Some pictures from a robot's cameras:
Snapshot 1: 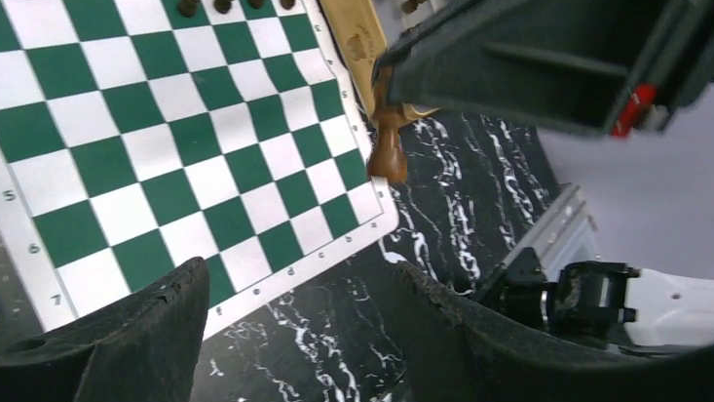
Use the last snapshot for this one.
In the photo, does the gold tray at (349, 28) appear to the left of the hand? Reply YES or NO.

NO

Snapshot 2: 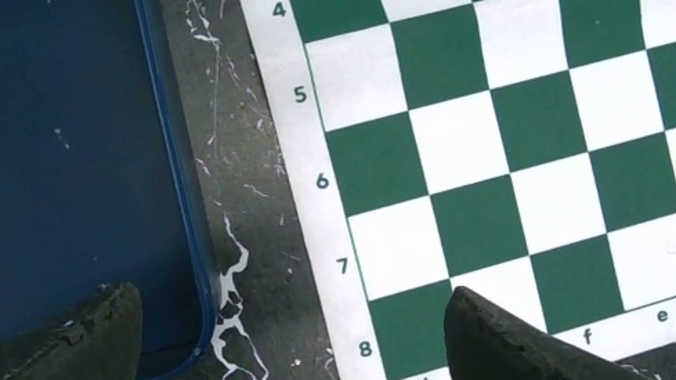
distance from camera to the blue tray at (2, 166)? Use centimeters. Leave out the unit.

24.2

